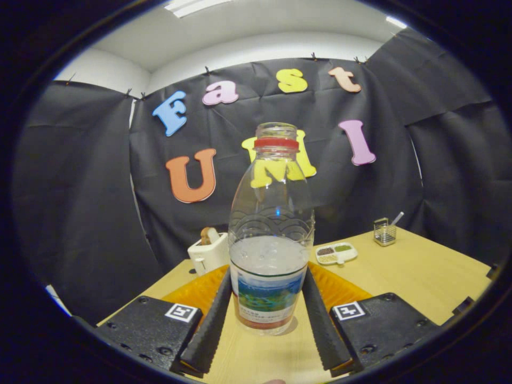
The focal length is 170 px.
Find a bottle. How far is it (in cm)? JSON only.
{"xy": [271, 236], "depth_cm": 9.8}
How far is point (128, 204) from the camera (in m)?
0.77
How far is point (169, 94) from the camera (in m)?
0.89
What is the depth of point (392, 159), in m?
0.80
